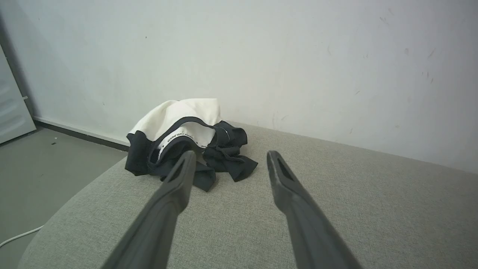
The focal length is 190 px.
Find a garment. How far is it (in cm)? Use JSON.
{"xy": [181, 127], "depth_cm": 34.0}
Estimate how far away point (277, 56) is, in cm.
59.1
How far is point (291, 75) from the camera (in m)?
0.604
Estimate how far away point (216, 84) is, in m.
0.693
